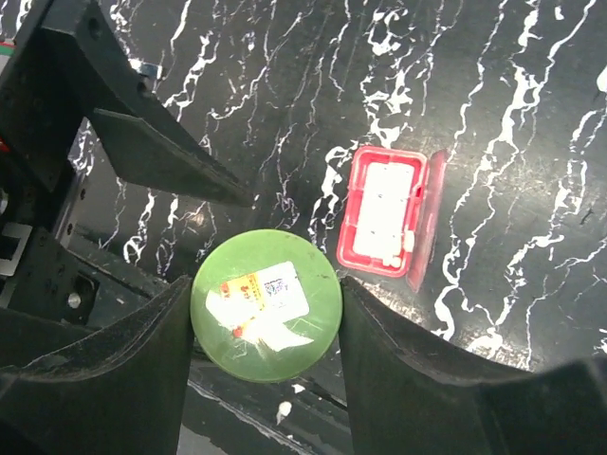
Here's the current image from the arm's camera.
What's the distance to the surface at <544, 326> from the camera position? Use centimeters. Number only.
37.0
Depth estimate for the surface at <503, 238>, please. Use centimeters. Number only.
37.6
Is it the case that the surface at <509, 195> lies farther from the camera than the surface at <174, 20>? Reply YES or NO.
NO
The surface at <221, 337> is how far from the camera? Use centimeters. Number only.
12.7
